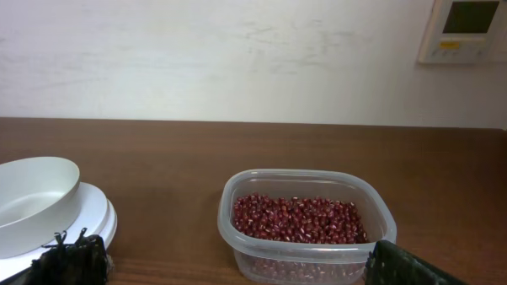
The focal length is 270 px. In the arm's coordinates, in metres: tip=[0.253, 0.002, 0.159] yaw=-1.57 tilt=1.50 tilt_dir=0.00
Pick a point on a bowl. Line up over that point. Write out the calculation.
Bowl: pixel (44, 181)
Going straight down, the gripper lands: below the image
Error right in the image ≈ -0.235 m
Error up in the image ≈ 0.194 m
Image right, in the arm's axes = (cos(yaw), sin(yaw)) = (cos(-1.57), sin(-1.57)) = (0.001, -1.000)
Image up, in the arm's axes = (-sin(yaw), cos(yaw)) = (1.000, 0.001)
Move = error right * image right + error up * image up = -0.235 * (0.001, -1.000) + 0.194 * (1.000, 0.001) = (0.194, 0.235) m
New position = tip + move = (0.253, 0.002) + (0.194, 0.235) = (0.447, 0.237) m
Length of the move = sqrt(0.194^2 + 0.235^2) = 0.305 m
Lined up before the move (within 0.02 m)? 0.305 >= 0.02, so no
